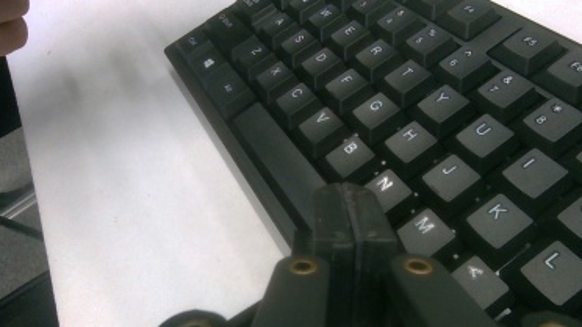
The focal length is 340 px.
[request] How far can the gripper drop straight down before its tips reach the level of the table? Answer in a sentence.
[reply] I'd estimate 21 mm.
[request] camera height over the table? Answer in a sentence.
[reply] It's 122 mm up.
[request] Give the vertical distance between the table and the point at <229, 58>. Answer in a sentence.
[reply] It's 16 mm up.
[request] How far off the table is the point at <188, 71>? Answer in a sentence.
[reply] It's 15 mm up.
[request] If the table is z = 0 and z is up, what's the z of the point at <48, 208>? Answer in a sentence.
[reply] Its height is 0 mm.
